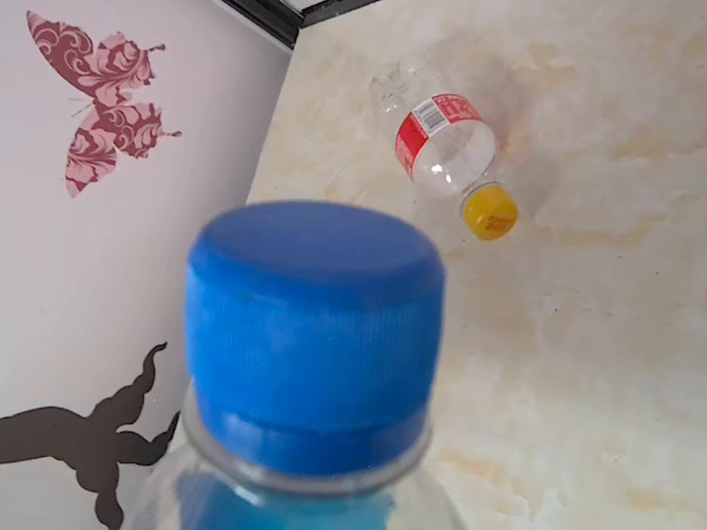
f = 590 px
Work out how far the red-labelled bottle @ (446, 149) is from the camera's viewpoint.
0.390 m
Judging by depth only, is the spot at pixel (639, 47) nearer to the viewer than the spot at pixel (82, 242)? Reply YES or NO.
YES
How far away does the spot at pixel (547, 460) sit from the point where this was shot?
0.338 m
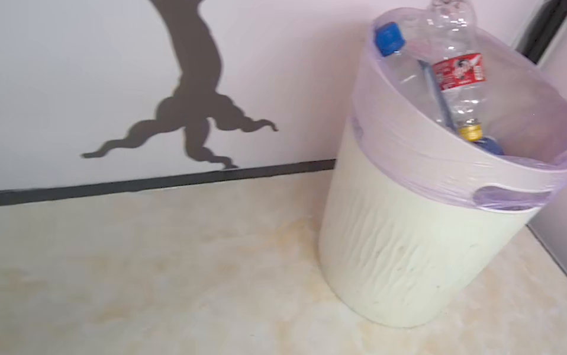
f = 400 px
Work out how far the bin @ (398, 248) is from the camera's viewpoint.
0.419 m
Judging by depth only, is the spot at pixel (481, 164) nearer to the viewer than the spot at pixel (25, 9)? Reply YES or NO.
YES
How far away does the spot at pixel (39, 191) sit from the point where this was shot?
0.589 m
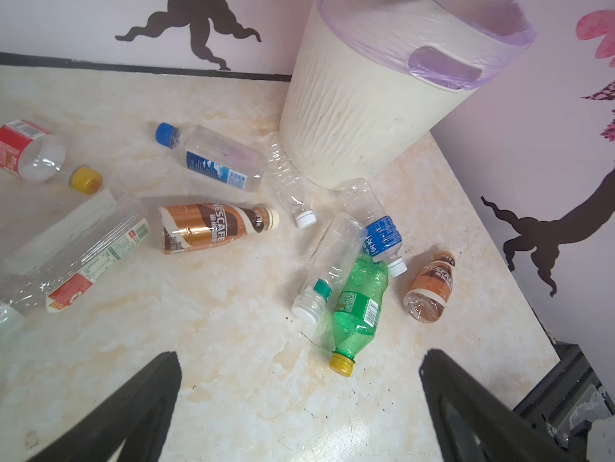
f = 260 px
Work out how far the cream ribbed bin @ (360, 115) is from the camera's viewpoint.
0.338 m
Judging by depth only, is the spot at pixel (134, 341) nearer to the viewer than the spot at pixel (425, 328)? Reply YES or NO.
YES
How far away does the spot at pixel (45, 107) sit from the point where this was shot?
0.345 m
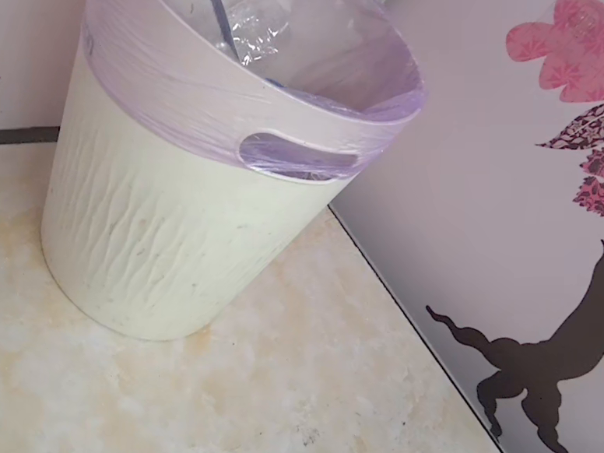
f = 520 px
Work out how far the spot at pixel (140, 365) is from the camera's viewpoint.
0.476 m
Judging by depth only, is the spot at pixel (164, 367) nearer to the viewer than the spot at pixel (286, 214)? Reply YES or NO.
NO
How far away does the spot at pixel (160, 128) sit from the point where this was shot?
0.326 m
